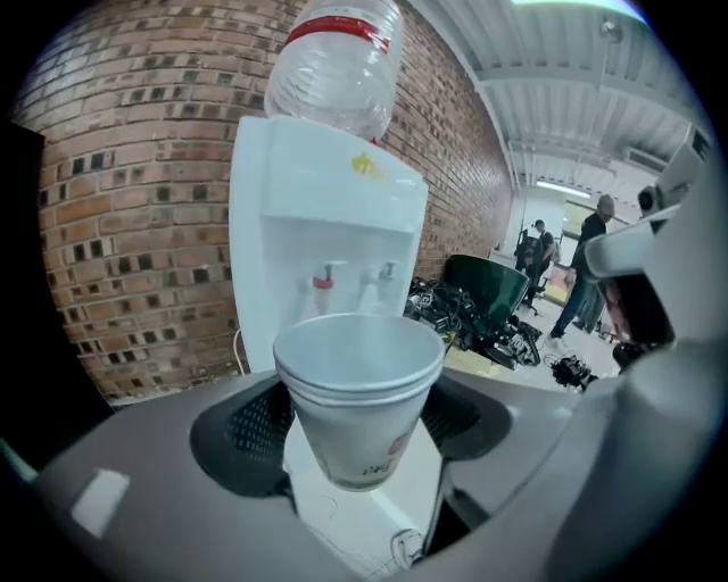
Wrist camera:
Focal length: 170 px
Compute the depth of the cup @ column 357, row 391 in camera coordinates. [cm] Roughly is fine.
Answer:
approximately 5 centimeters
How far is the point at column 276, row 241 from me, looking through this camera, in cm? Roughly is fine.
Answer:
approximately 15 centimeters
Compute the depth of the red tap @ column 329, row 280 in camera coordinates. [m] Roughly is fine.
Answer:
approximately 0.19 meters
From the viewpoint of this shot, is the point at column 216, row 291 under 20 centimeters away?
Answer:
no
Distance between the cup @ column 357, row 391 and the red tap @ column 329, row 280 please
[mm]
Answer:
approximately 153 millimeters
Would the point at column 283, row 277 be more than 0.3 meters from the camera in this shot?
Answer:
no
